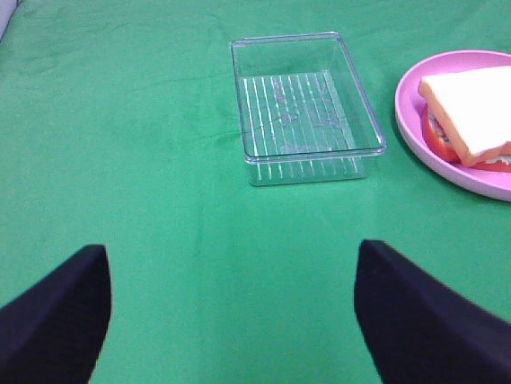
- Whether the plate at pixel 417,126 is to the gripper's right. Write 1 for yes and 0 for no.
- 1
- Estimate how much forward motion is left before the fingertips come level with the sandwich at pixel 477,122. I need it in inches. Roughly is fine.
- ~12 inches
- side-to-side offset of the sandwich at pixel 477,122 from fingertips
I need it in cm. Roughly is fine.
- 24 centimeters right
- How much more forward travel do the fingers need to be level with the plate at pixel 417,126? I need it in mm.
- ~360 millimeters
